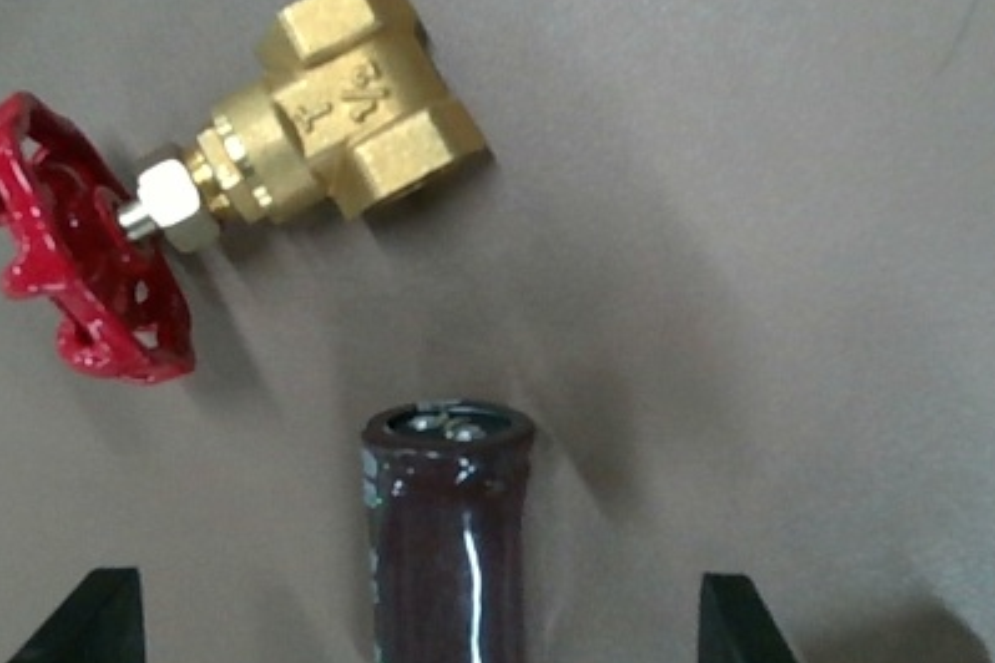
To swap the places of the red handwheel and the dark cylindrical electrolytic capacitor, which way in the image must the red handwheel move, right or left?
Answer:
Right
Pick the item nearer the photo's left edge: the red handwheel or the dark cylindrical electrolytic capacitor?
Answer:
The red handwheel
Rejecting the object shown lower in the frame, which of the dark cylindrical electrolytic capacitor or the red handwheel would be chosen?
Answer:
The red handwheel
